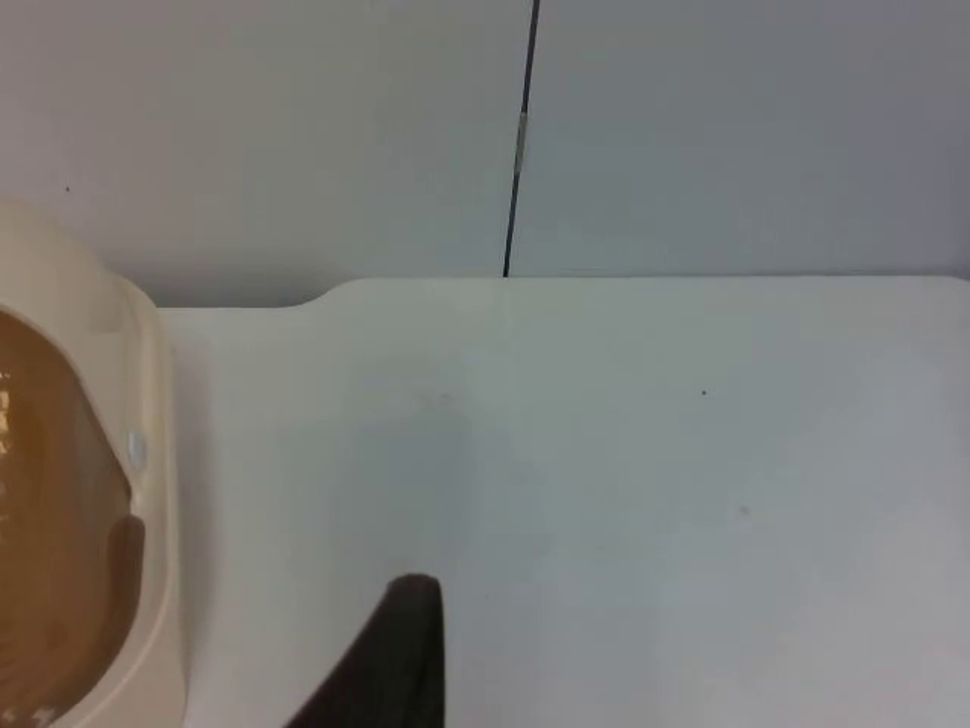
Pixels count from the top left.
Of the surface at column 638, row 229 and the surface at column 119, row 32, the surface at column 119, row 32 is higher.
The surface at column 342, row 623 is 0 cm above the tabletop.
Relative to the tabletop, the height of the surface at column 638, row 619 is 0 cm.
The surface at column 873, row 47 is 19 cm above the tabletop.
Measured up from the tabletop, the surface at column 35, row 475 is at 18 cm.
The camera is 48 cm above the tabletop.
